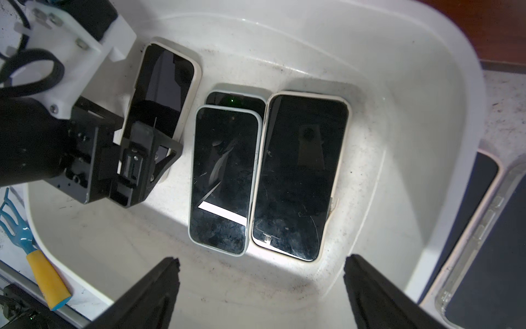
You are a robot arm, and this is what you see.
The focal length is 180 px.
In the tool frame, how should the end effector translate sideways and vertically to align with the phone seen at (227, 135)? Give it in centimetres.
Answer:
left: 3.6 centimeters, up: 2.3 centimeters
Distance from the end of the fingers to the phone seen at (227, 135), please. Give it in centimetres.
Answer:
roughly 13.4 centimeters
